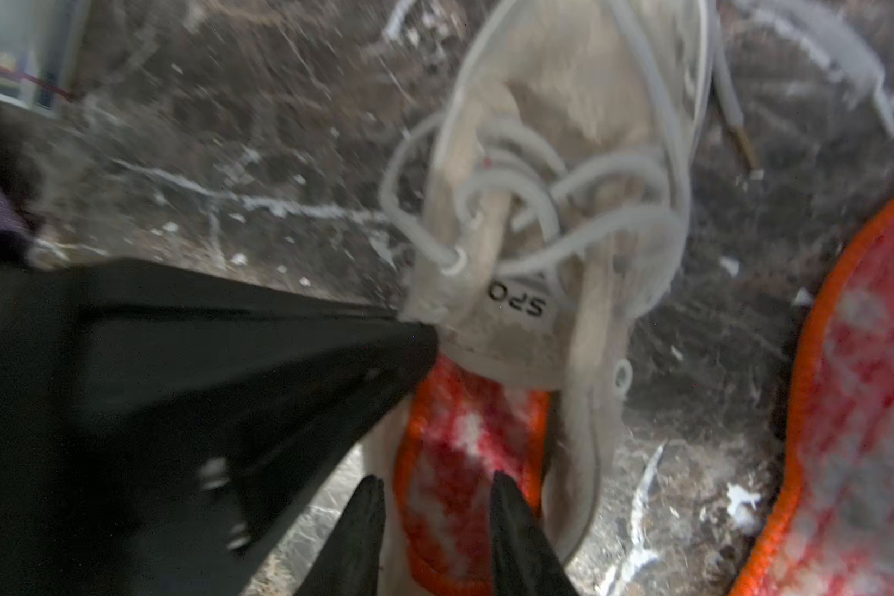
Determine the left-right offset of the insole near [469, 427] from the fingertips.
=> right: 13 mm
Tell me how much farther the gripper must advance to line up with the insole near [469, 427].
=> 36 mm
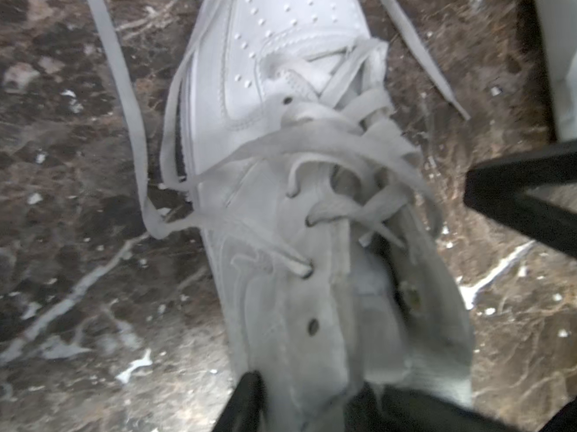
Determine the left-right offset of the shoe near [293, 189] from the fingertips.
=> left: 1 mm
Tell me how much farther the gripper must advance to line up with the shoe near [293, 189].
=> 22 mm
